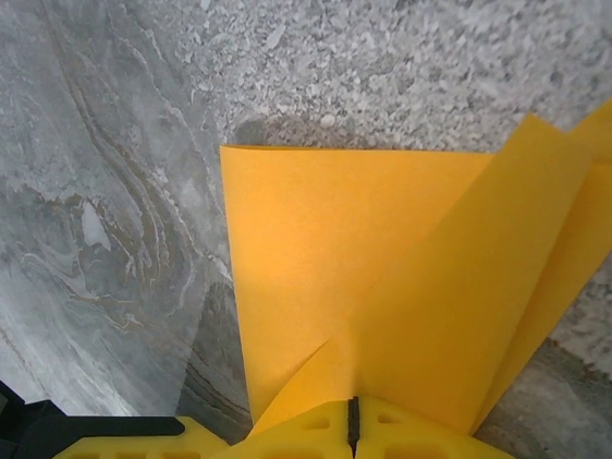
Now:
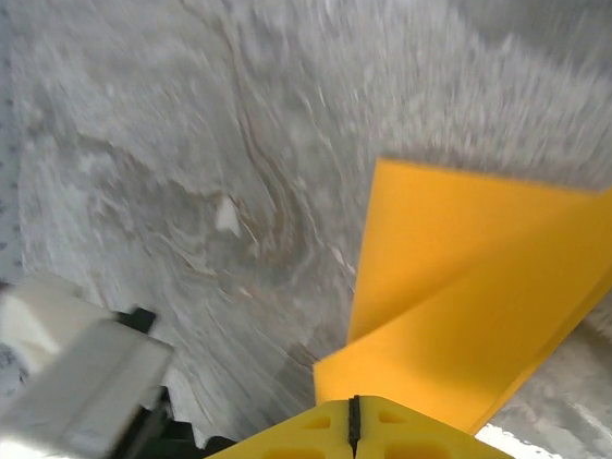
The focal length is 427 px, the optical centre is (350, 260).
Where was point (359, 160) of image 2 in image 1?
[221, 135]
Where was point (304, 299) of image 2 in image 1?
[198, 326]
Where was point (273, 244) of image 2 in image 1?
[149, 259]
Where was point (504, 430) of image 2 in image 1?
out of view
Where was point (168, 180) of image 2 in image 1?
[22, 186]
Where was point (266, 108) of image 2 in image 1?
[98, 75]
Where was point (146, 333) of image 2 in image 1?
moved
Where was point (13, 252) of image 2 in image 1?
out of view
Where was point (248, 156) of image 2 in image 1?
[96, 145]
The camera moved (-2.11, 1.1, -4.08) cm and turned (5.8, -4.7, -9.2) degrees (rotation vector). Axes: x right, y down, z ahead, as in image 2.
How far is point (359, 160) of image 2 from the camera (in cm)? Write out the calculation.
Same point in image 1: (221, 135)
Lens distortion: small
With the camera's turn undone = (221, 135) rotated by (-5.8, 4.7, 9.2) degrees = (278, 167)
Disparity in x = 278 − 359 = -81 px
Pixels from centre = 278 − 350 = -72 px
Depth = (focal length × move right − pixels from centre × move ahead) / disparity = (427 × (-2.11) − (-72) × (-4.08)) / (-81) = (-900.97 − 293.76) / (-81) = -1194.73 / (-81) = 14.7 cm
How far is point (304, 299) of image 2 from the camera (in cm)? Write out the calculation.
Same point in image 1: (198, 326)
Lens distortion: small
With the camera's turn undone = (198, 326) rotated by (-5.8, 4.7, 9.2) degrees = (222, 346)
Disparity in x = 222 − 304 = -82 px
Pixels from centre = 222 − 350 = -128 px
Depth = (focal length × move right − pixels from centre × move ahead) / disparity = (427 × (-2.11) − (-128) × (-4.08)) / (-82) = (-900.97 − 522.24) / (-82) = -1423.21 / (-82) = 17.4 cm
